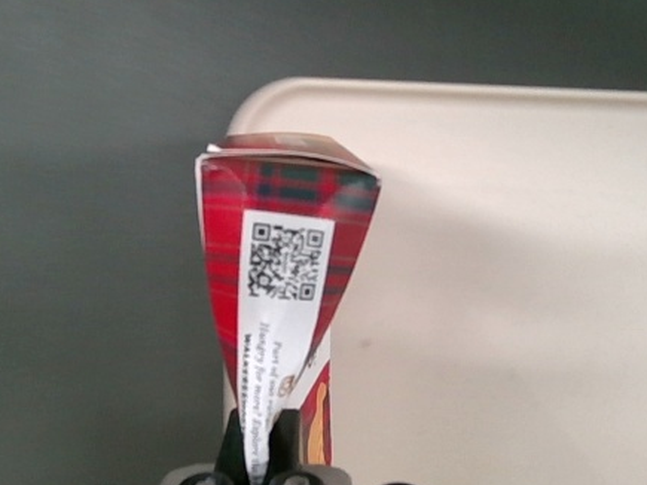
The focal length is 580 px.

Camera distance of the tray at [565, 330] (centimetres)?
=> Roughly 30.2cm
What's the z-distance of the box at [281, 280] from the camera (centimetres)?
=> Roughly 12.9cm
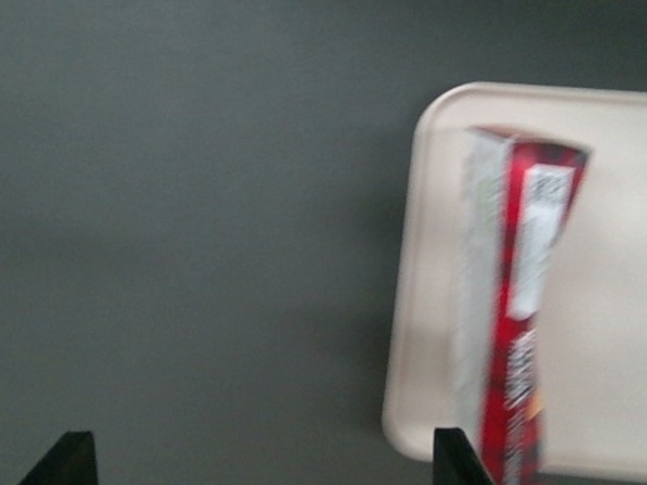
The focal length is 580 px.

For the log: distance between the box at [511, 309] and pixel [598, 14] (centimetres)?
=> Roughly 19.8cm
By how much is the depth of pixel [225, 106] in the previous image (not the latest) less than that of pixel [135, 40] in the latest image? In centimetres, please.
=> 9.5cm
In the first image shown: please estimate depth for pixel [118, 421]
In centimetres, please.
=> Roughly 29.8cm
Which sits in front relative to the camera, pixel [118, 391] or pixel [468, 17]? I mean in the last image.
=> Pixel [468, 17]
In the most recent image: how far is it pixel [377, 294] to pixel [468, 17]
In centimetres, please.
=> Roughly 18.9cm
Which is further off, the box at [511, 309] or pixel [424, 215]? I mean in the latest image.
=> Pixel [424, 215]
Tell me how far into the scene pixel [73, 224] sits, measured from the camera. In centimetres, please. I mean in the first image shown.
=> Roughly 27.8cm
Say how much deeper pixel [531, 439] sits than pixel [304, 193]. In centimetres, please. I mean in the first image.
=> Roughly 18.3cm
